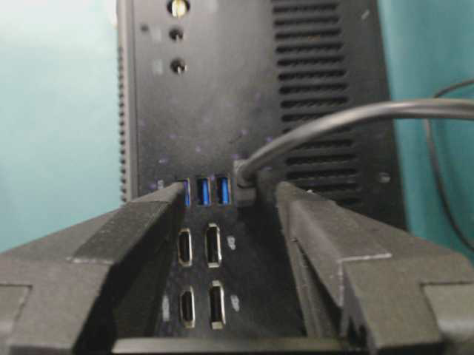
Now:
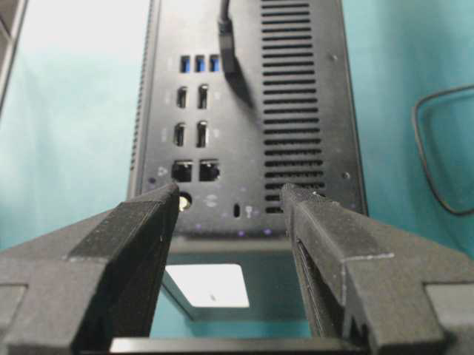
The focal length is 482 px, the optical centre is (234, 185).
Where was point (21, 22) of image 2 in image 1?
out of view
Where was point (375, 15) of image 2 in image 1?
out of view
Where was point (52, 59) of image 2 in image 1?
out of view
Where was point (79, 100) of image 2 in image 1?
[21, 103]
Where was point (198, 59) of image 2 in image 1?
[198, 177]
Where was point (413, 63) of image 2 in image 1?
[429, 38]
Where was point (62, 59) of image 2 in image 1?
out of view
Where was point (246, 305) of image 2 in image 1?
out of view
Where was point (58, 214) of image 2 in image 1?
hidden
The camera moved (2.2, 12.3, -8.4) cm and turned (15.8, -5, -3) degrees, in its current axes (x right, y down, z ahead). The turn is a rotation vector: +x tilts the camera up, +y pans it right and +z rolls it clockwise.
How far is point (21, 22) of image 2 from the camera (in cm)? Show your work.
In image 1: out of view, so can't triangulate
Estimated depth ≈ 54.6 cm
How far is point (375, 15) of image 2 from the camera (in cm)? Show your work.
In image 1: out of view, so can't triangulate
Estimated depth ≈ 52.5 cm
